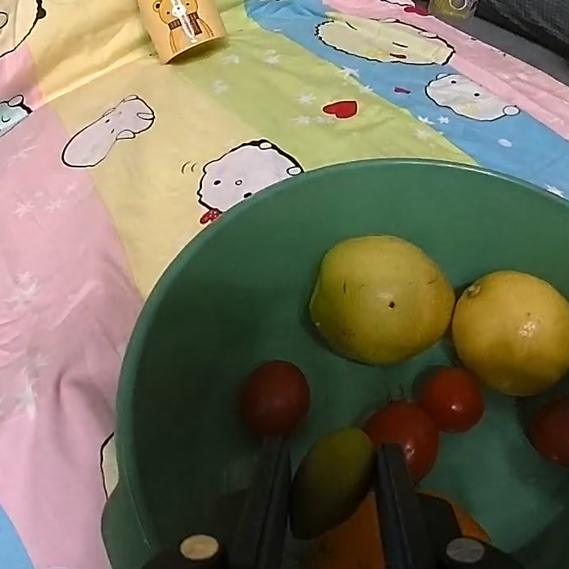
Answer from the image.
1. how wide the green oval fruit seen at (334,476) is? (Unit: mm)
Just about 17mm.
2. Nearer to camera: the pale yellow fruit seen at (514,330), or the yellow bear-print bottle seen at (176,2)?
I'd say the pale yellow fruit.
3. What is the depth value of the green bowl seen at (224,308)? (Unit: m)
I'd estimate 0.18m.
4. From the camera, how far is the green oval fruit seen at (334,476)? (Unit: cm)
Somewhere near 11cm.
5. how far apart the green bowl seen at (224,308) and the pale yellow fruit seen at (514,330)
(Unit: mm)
115mm
